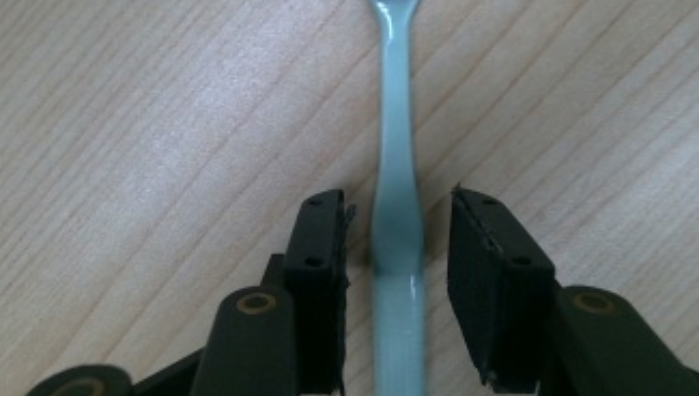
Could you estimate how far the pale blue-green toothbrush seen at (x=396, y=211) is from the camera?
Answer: 0.109 metres
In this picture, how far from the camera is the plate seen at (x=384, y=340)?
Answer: I can't tell, because I don't see any plate.
